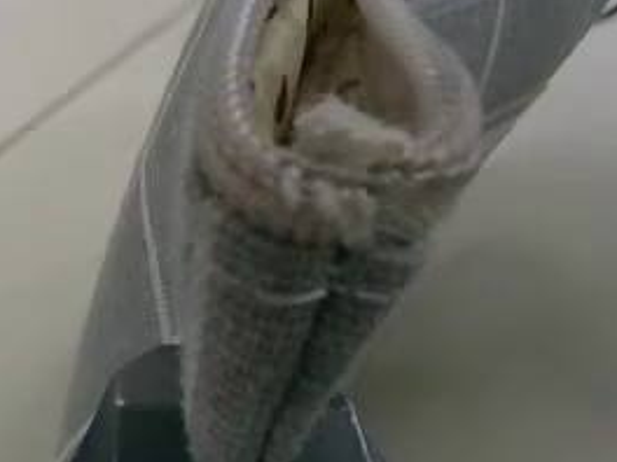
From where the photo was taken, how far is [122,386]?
0.072m

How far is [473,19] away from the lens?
10.5 centimetres

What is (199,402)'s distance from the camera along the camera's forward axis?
6.4cm

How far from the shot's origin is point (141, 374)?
0.242 feet
